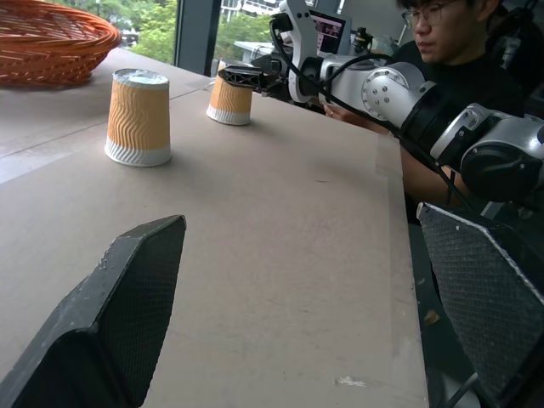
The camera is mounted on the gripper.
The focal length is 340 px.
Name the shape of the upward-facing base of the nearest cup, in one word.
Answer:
Circle
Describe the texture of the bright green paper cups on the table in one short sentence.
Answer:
The paper cups are tan and white rather than green, and they have a wavy, ridged texture.
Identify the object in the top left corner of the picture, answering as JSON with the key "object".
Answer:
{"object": "orange woven basket"}
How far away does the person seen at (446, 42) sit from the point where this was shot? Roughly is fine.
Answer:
0.75 metres.
